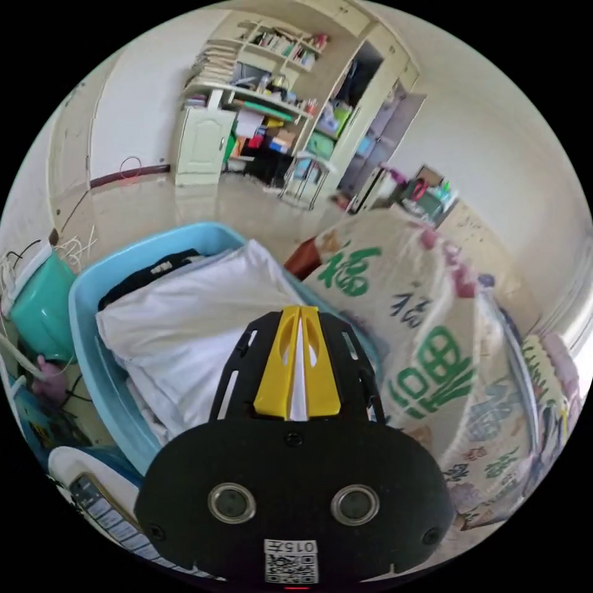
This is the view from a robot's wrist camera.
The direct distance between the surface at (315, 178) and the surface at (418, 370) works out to 3.27 metres.
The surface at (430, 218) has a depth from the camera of 2.08 metres.
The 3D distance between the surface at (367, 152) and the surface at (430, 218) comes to 1.80 metres.
